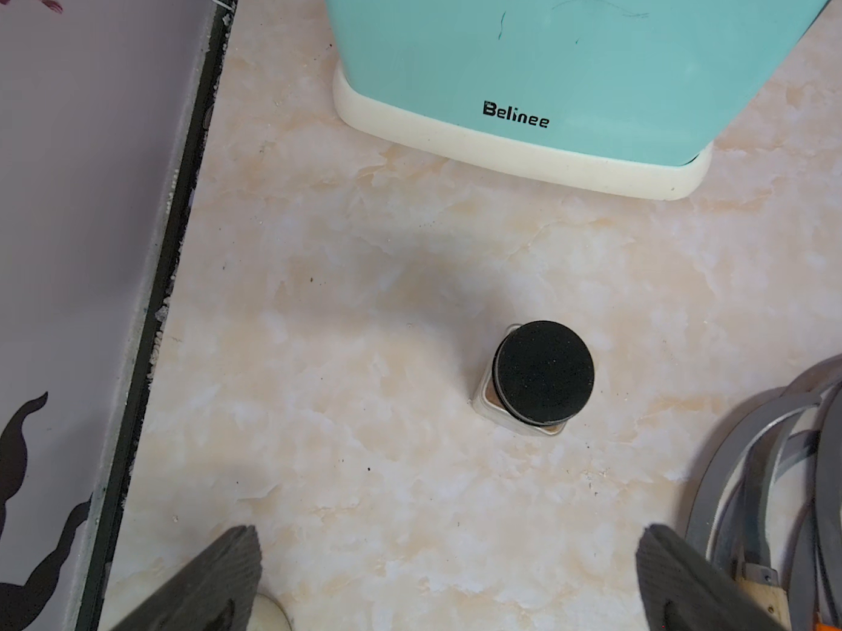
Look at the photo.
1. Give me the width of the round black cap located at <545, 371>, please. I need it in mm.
43
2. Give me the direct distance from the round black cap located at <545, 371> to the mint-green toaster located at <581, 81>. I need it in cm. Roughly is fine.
15
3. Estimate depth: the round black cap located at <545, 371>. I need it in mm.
173
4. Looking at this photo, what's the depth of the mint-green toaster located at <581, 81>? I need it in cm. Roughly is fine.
22
